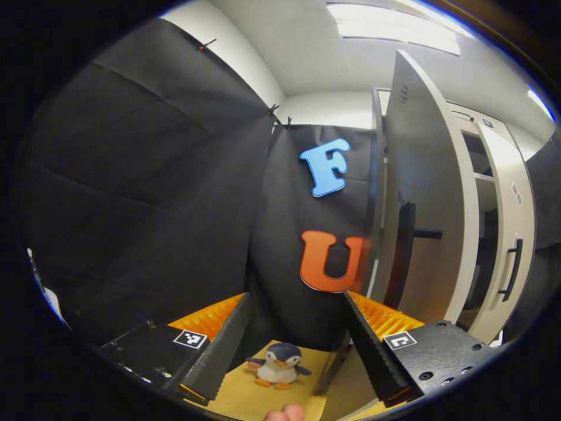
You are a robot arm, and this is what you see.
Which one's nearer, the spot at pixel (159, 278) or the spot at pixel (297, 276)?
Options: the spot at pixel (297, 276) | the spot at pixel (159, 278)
the spot at pixel (159, 278)
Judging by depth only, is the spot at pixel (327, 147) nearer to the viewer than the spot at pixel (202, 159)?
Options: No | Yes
No
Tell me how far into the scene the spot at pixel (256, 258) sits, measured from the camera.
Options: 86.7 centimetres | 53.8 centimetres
86.7 centimetres
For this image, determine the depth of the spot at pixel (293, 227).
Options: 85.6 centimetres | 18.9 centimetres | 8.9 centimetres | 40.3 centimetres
85.6 centimetres
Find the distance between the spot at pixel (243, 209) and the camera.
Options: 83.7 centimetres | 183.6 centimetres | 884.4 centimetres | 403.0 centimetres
83.7 centimetres
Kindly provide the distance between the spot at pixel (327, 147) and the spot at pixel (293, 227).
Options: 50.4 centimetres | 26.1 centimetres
50.4 centimetres
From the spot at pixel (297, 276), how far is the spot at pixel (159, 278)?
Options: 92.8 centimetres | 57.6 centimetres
57.6 centimetres
